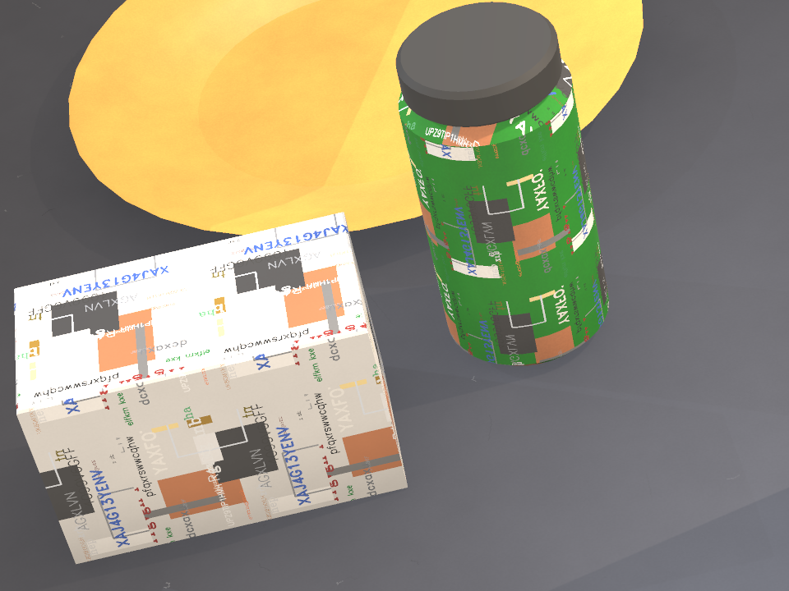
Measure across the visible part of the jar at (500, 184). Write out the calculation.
True size ≈ 6.0 cm
Opposite edges: (418, 198), (587, 170)
Size in the image = √((587 - 418)² + (198 - 170)²) = 171 px
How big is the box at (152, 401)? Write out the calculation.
True size ≈ 12.3 cm
Opposite edges: (23, 431), (378, 349)
Size in the image = √((378 - 23)² + (431 - 349)²) = 364 px
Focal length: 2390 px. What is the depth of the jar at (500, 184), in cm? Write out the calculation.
Depth = focal length × true size / size in the image = 2390 × 6.0 / 171 = 83.9 cm
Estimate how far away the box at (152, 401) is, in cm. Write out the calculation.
Depth = focal length × true size / size in the image = 2390 × 12.3 / 364 = 80.8 cm
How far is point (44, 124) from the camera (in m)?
1.061
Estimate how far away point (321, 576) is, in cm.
82.1
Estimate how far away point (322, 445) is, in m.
0.826
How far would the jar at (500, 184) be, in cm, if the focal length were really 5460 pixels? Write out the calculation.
Depth = focal length × true size / size in the image = 5460 × 6.0 / 171 = 191.6 cm
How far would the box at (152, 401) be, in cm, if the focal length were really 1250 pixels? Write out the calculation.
Depth = focal length × true size / size in the image = 1250 × 12.3 / 364 = 42.2 cm
